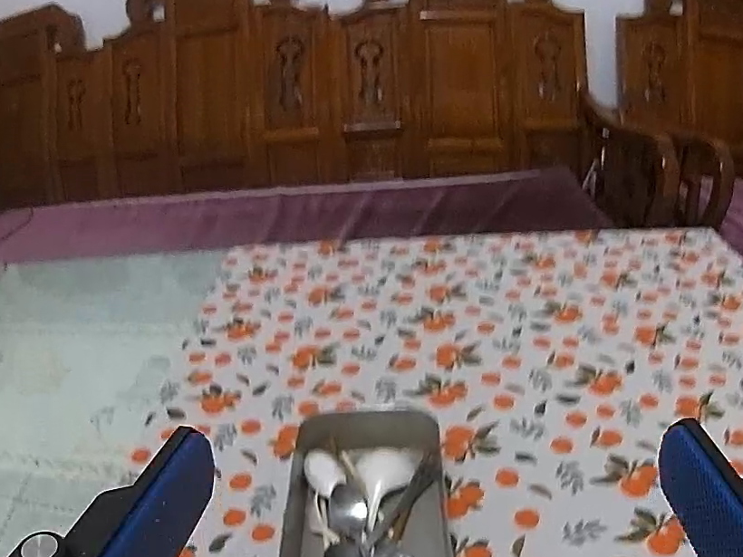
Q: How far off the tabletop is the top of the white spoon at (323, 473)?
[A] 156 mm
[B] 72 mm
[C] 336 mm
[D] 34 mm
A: D
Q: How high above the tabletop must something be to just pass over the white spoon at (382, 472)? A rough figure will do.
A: 22 mm.
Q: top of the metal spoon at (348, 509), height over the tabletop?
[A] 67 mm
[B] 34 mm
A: B
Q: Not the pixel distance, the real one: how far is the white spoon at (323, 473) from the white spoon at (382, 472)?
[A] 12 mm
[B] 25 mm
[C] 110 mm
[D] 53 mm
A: D
